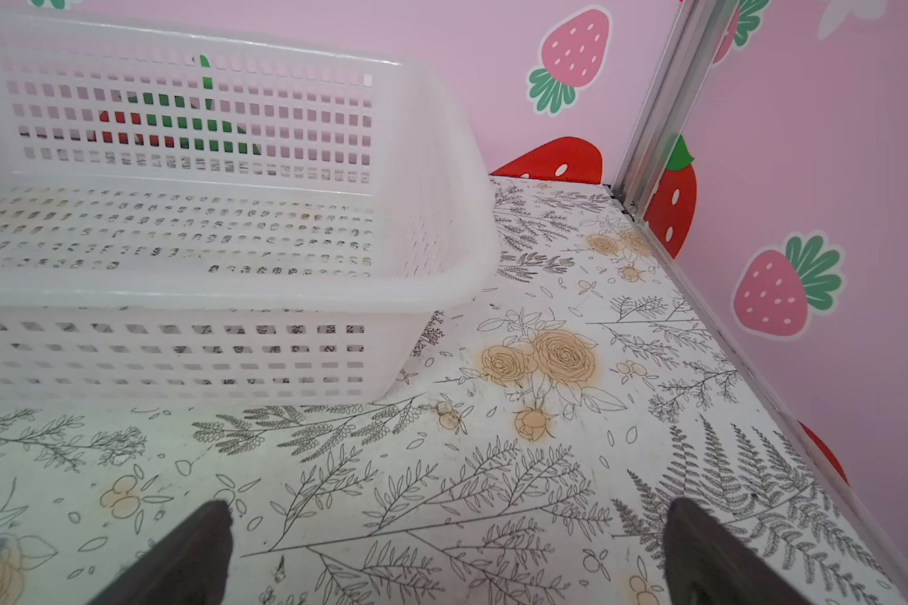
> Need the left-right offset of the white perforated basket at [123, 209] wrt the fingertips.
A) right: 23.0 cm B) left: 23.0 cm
B
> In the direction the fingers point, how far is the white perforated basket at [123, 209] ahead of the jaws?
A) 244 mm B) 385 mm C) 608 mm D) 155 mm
A
